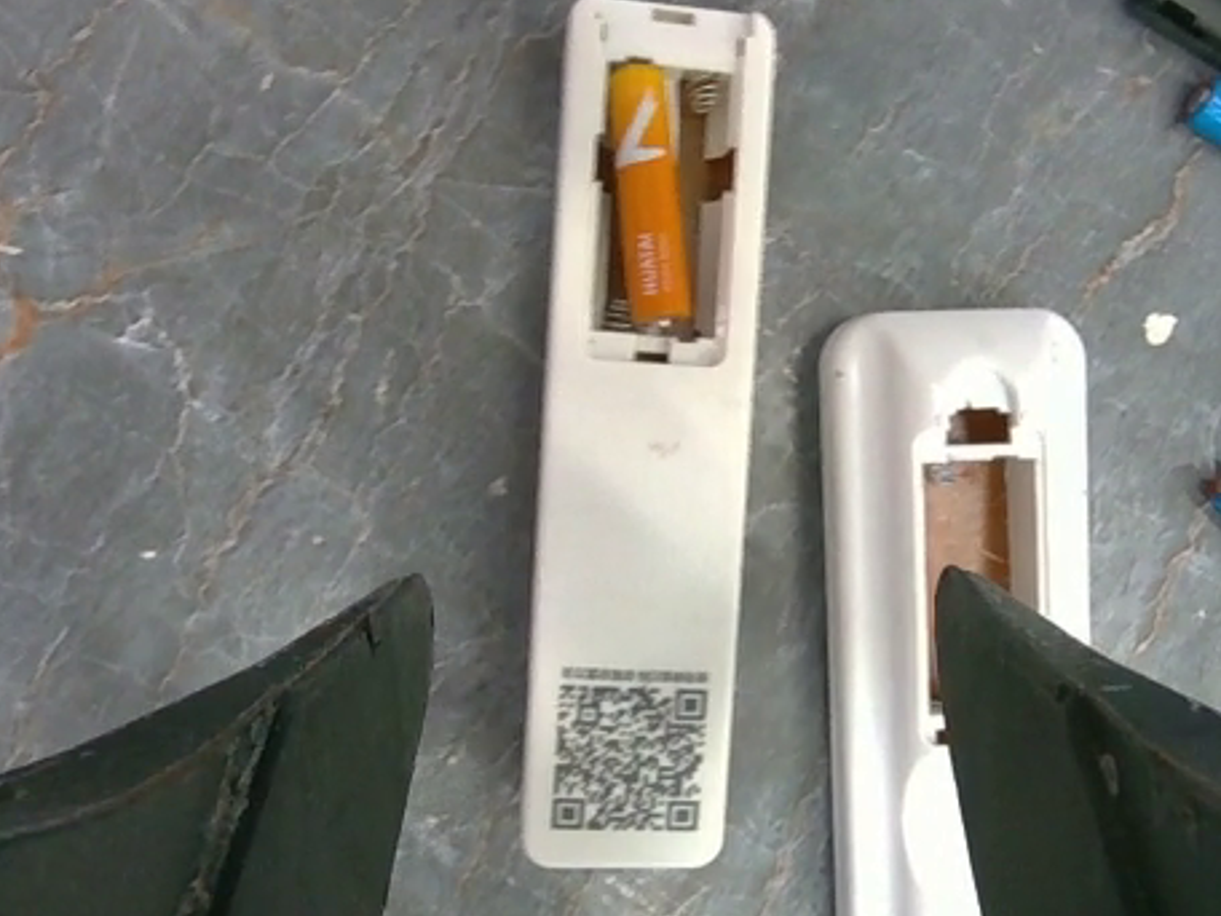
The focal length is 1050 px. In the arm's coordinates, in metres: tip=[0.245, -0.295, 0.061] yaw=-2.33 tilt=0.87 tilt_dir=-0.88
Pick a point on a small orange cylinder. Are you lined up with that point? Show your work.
Small orange cylinder: pixel (641, 132)
Where the gripper would land if lowered straight down: (658, 582)
Gap right in the image ≈ -0.003 m
Gap up in the image ≈ 0.076 m
Image right, in the arm's axes = (cos(yaw), sin(yaw)) = (cos(-2.33), sin(-2.33)) = (-0.688, -0.725)
Image up, in the arm's axes = (-sin(yaw), cos(yaw)) = (0.725, -0.688)
Move = gap right × image right + gap up × image up = -0.003 × (-0.688, -0.725) + 0.076 × (0.725, -0.688) = (0.057, -0.050) m
Goal = tip + move = (0.245, -0.295) + (0.057, -0.050) = (0.302, -0.345) m
Length of the move = √(0.057² + (-0.050)²) = 0.076 m
Lined up (within 0.02 m)? 0.076 ≥ 0.02, so no
